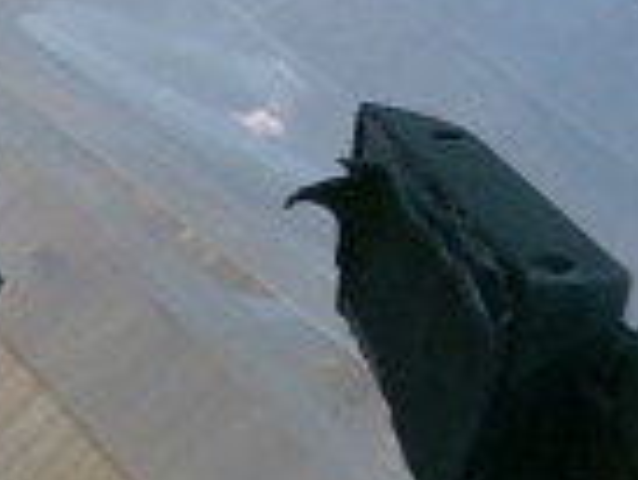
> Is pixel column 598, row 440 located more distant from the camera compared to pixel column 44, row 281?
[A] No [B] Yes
A
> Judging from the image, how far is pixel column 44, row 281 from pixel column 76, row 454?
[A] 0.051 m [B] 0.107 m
A
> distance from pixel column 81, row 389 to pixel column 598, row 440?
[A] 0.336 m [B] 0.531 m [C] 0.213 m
C
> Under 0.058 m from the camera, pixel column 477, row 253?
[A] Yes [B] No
B
